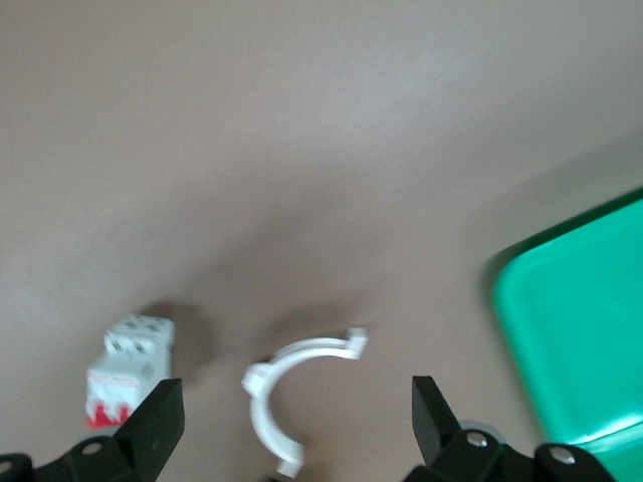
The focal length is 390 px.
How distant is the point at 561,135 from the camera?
11.94 inches

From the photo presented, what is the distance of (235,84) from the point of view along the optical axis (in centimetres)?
29.4

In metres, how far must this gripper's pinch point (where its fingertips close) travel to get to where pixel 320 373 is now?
0.198

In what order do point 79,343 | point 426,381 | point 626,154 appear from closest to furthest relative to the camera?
1. point 426,381
2. point 626,154
3. point 79,343

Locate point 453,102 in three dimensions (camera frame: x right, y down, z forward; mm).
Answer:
(100, -108, 298)

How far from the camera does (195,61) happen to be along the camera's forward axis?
0.290m

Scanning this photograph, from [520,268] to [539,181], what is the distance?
7.4cm

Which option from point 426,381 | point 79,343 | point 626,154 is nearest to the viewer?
point 426,381

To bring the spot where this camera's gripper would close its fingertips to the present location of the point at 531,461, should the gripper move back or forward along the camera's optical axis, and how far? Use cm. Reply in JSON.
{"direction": "back", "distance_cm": 6.3}

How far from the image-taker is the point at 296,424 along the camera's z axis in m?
0.365

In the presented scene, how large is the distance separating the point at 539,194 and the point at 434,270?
0.341ft

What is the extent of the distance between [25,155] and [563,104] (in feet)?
1.391

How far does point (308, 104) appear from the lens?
298 mm

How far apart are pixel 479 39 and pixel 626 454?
1.315 ft

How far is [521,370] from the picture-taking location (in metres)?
0.330

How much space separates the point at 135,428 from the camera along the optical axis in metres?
0.115

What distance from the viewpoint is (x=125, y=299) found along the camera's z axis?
33.5 centimetres

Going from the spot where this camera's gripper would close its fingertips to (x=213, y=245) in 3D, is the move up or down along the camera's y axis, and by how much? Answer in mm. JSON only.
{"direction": "up", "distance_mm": 57}

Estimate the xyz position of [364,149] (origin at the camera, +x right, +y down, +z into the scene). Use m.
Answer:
(0.032, -0.074, 0.306)

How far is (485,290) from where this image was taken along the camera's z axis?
0.334 metres

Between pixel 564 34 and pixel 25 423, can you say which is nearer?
pixel 564 34

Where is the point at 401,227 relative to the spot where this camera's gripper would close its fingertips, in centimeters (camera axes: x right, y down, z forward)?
(7.5, -7.2, 15.7)

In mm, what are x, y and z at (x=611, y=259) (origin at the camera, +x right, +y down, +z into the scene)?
(243, 14, 326)

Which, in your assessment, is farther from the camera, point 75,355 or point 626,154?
point 75,355

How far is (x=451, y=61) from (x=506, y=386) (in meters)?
0.286

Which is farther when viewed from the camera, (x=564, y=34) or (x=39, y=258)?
(x=39, y=258)

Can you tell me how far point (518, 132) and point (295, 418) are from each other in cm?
31.5
